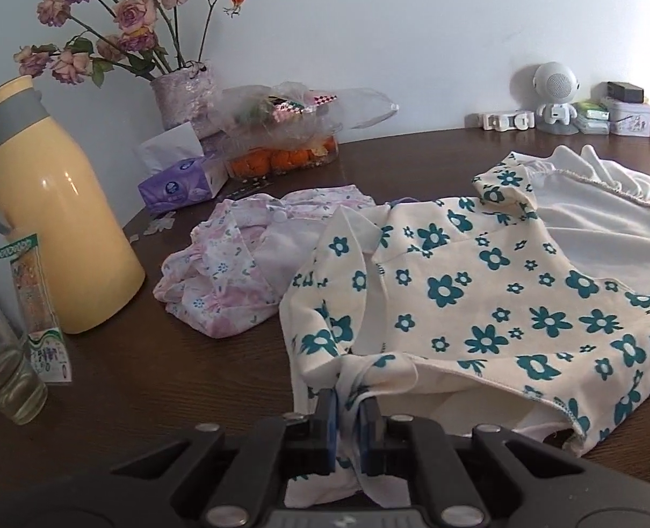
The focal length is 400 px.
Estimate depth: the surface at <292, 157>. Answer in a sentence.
The estimated depth of the surface at <292, 157> from the camera is 66.4 cm.
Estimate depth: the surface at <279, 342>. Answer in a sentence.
The estimated depth of the surface at <279, 342> from the camera is 33.0 cm.
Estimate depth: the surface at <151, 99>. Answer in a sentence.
The estimated depth of the surface at <151, 99> from the camera is 75.8 cm.
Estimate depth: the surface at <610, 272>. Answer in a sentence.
The estimated depth of the surface at <610, 272> from the camera is 28.5 cm.
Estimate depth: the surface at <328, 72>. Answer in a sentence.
The estimated depth of the surface at <328, 72> from the camera is 70.3 cm.
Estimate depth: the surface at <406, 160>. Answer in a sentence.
The estimated depth of the surface at <406, 160> from the camera is 61.0 cm.
